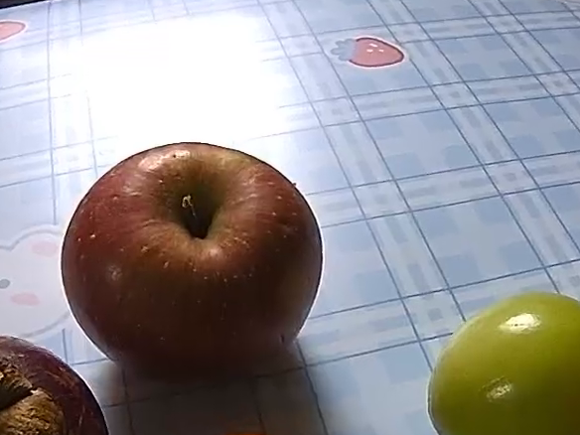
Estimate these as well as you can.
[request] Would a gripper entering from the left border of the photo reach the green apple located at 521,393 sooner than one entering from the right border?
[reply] no
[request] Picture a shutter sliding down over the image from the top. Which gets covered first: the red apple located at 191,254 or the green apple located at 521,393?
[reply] the red apple
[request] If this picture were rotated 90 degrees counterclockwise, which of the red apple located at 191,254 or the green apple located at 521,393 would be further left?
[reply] the red apple
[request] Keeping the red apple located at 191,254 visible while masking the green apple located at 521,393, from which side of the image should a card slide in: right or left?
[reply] right
